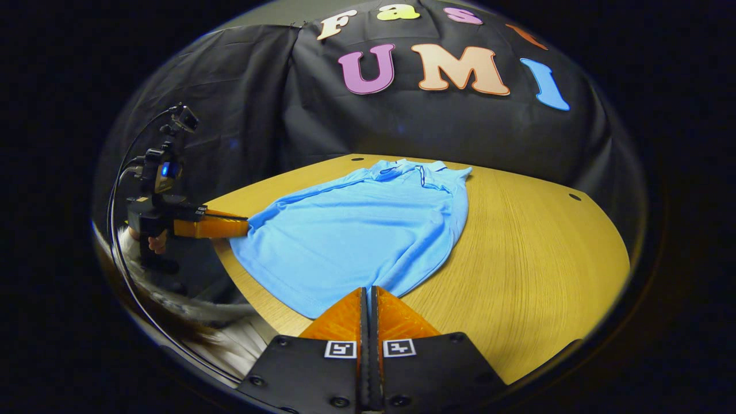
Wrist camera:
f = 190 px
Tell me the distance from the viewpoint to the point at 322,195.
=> Around 405 mm
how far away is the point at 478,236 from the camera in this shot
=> Around 232 mm
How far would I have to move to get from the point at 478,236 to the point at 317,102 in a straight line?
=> Around 1013 mm
